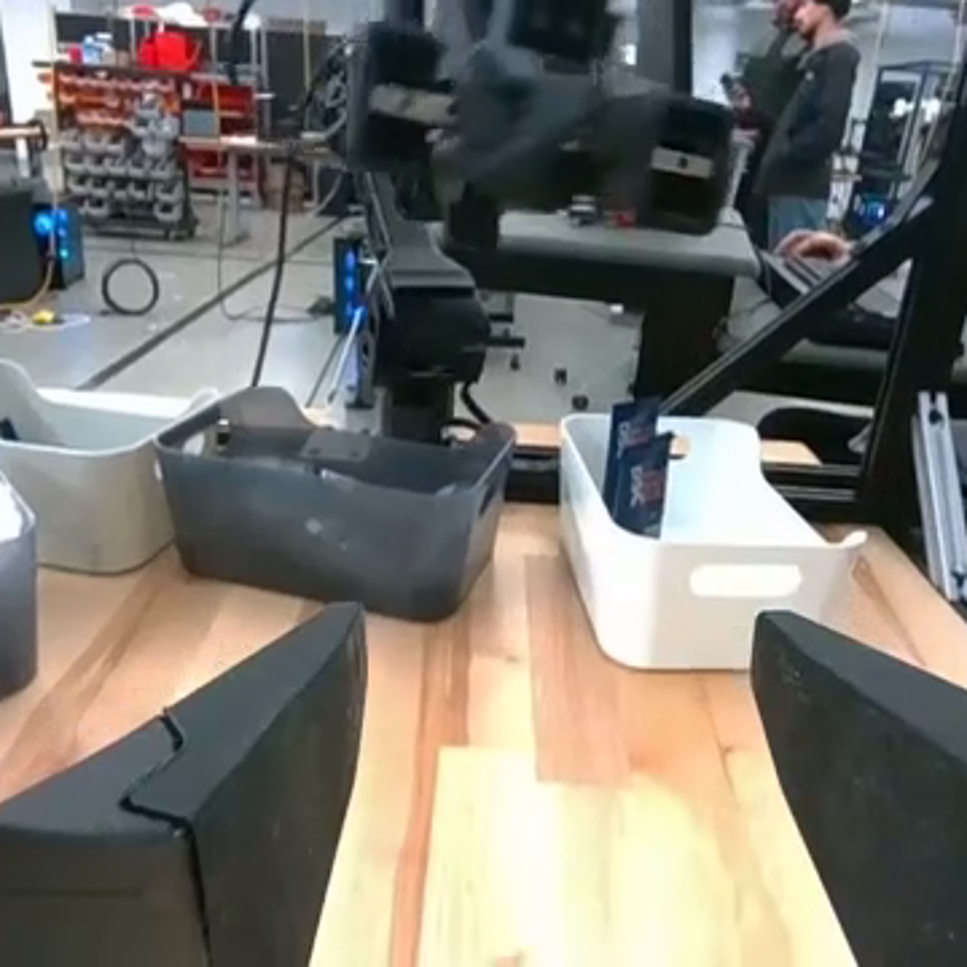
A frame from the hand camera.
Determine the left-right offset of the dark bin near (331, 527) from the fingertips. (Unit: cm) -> It comes to 9.6 cm left.
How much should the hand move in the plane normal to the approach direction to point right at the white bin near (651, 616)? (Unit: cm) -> It's 7.5 cm right and 15.8 cm down in the gripper's frame.
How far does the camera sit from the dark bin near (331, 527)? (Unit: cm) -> It's roughly 48.5 cm from the lens.
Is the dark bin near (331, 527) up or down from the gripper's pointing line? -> For pointing at the dark bin near (331, 527), the required vertical shift in the end effector's frame is down.
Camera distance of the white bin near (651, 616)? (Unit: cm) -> The depth is 44.8 cm.
